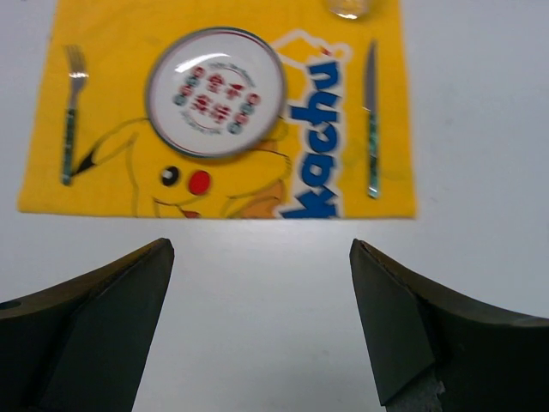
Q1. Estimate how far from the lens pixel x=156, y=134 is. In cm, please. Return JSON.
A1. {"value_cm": 48.5}

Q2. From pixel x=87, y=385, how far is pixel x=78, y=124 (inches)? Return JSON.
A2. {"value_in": 20.4}

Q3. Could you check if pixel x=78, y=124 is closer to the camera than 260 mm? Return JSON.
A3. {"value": false}

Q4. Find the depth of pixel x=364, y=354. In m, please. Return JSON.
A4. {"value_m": 0.403}

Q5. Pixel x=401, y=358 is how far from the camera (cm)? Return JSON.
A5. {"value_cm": 9.3}

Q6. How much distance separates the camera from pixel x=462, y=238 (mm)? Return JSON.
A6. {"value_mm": 415}

